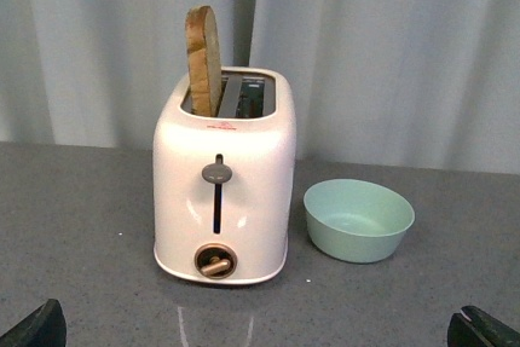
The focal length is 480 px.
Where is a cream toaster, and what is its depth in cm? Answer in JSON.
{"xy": [225, 166], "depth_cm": 38.4}
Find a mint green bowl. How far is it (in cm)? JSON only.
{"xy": [359, 220], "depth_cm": 58.6}
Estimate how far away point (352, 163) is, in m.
0.751
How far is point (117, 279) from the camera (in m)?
0.488
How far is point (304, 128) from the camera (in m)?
0.732
